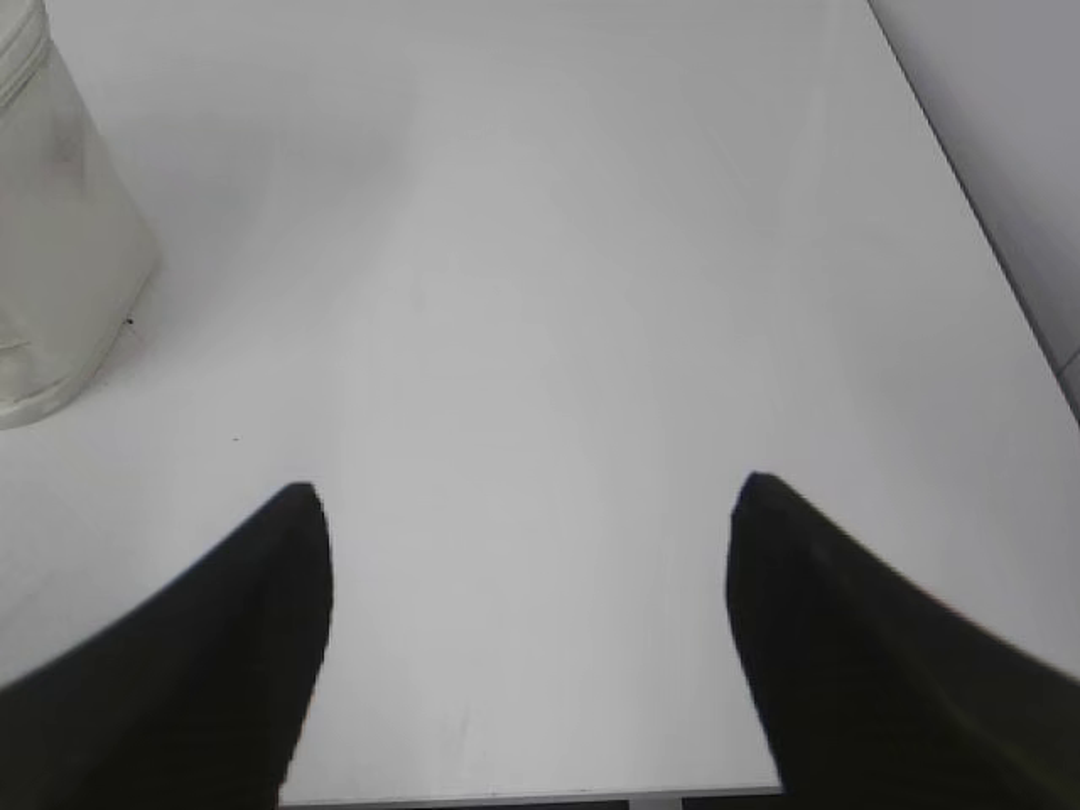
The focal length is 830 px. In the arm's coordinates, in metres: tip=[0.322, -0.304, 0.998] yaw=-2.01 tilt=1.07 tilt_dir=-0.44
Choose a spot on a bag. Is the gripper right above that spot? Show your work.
Bag: pixel (51, 252)
Where the gripper would land: (524, 800)
Offset right in the image ≈ -0.182 m
Offset up in the image ≈ 0.182 m
Image right, in the arm's axes = (cos(yaw), sin(yaw)) = (cos(-2.01), sin(-2.01)) = (-0.425, -0.905)
Image up, in the arm's axes = (-sin(yaw), cos(yaw)) = (0.905, -0.425)
Move = offset right × image right + offset up × image up = -0.182 × (-0.425, -0.905) + 0.182 × (0.905, -0.425) = (0.242, 0.087) m
Target = tip + move = (0.322, -0.304) + (0.242, 0.087) = (0.564, -0.217) m
Length of the move = √(0.242² + 0.087²) = 0.257 m
Lined up (within 0.02 m)? 0.257 ≥ 0.02, so no
